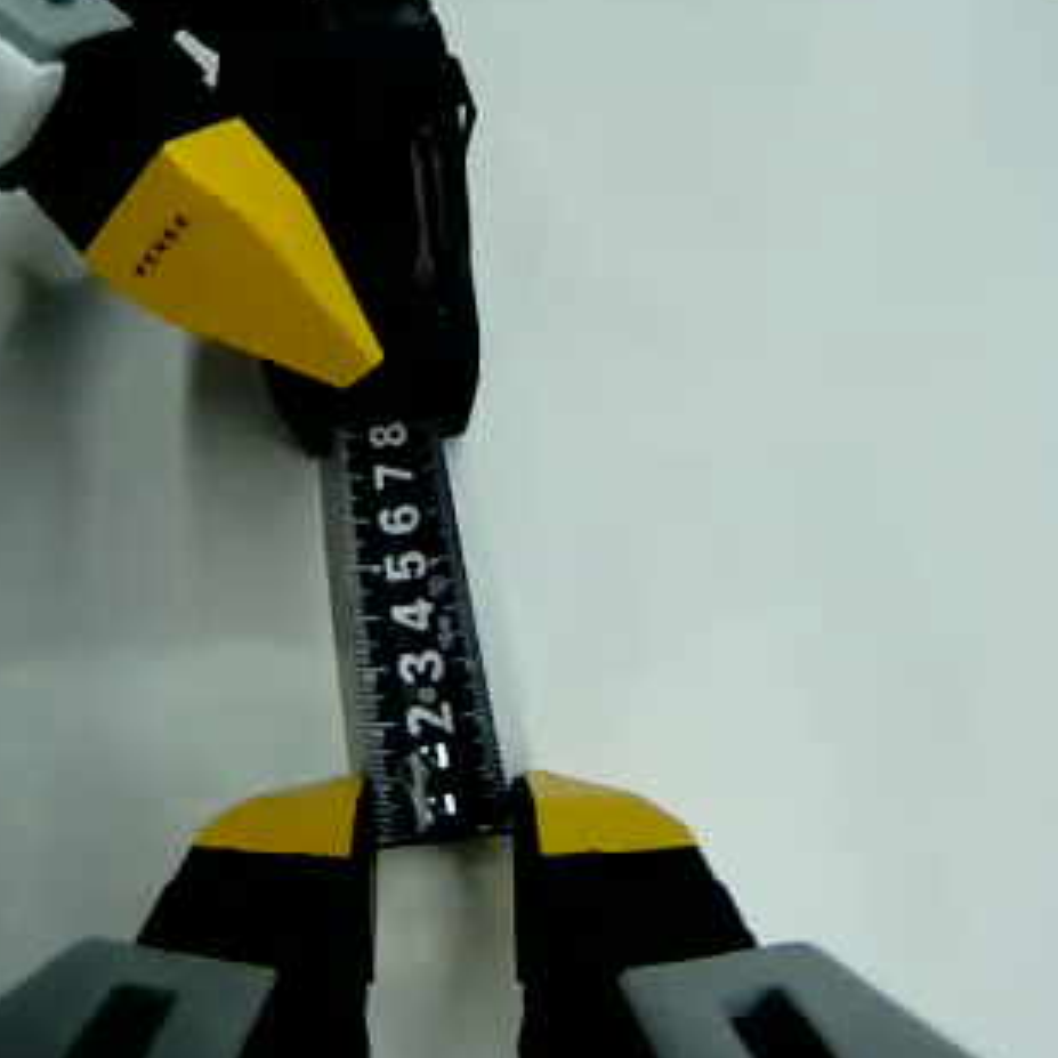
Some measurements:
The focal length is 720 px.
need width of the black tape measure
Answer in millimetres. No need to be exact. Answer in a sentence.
The true width of the black tape measure is 25 millimetres.

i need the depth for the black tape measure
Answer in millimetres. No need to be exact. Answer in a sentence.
From the lens, the black tape measure is about 116 millimetres away.

